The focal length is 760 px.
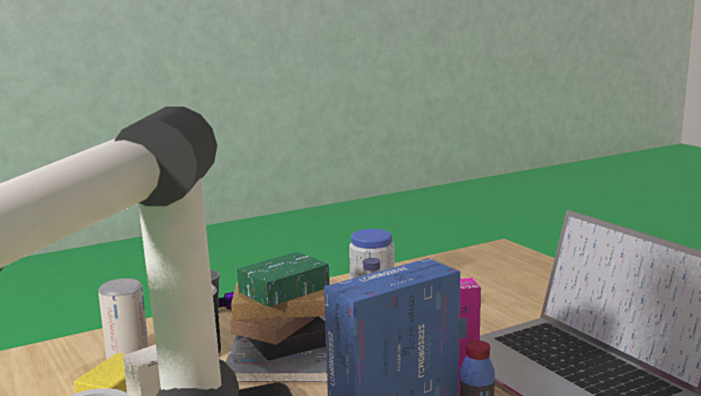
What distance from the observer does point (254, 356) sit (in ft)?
3.816

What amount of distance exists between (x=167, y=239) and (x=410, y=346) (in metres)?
0.400

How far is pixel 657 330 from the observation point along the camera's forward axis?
1.100 meters

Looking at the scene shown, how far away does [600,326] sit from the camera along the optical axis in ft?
3.885

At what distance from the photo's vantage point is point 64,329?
9.016ft

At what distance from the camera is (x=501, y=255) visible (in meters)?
1.634

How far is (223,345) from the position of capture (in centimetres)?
123.7

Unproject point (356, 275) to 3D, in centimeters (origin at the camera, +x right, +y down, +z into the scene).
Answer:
(1.2, 14.0, 138.5)

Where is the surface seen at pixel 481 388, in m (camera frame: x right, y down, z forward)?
(0.165, 0.240, 0.961)

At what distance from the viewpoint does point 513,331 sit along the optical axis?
4.066 feet

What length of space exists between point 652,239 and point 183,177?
30.83 inches

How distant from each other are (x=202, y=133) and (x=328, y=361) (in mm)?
401

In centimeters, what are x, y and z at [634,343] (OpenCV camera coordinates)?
(41.9, 21.5, 113.0)

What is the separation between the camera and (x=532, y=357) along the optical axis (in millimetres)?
1149

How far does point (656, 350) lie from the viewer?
3.601 ft
